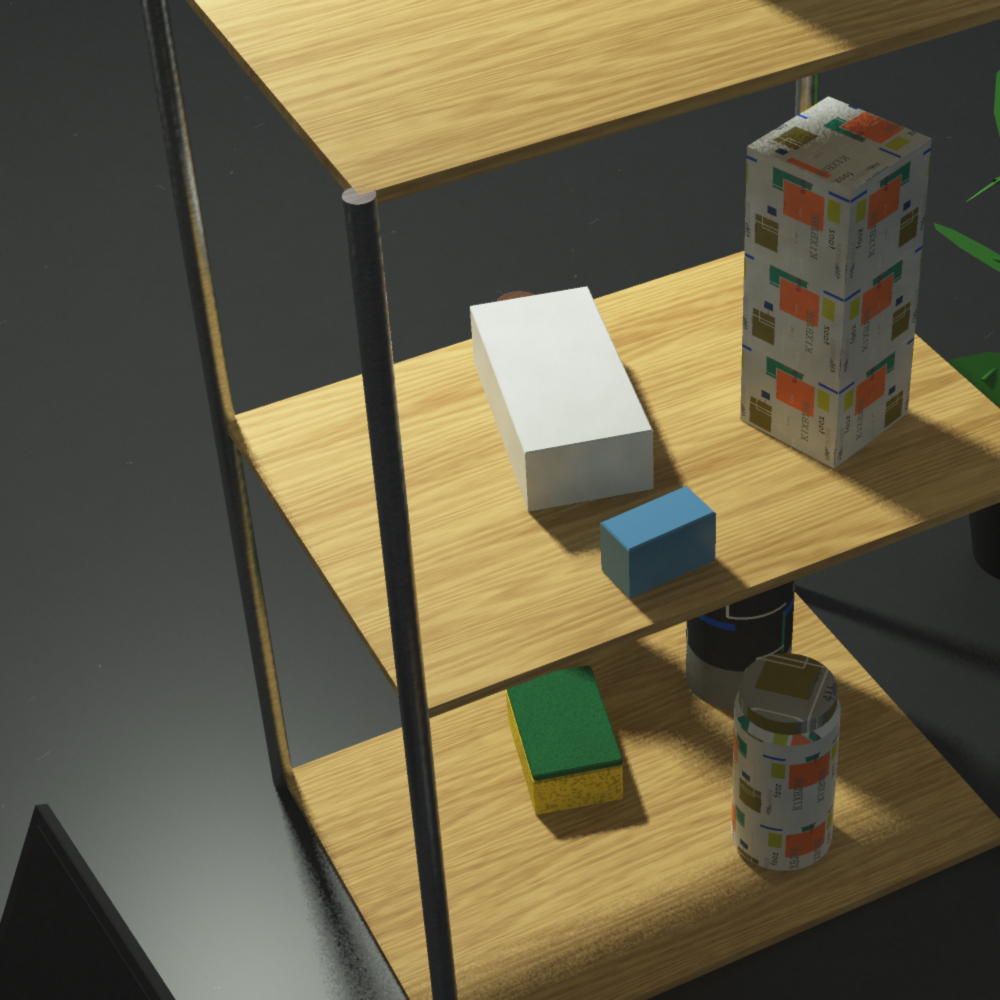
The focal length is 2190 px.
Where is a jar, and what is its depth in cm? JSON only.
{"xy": [785, 761], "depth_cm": 138.2}
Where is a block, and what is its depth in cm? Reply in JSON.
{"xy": [658, 541], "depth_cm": 118.7}
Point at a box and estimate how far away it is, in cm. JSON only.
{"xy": [831, 277], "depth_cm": 120.0}
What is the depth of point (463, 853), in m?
1.482
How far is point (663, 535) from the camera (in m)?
1.187
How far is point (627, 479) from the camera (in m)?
1.263
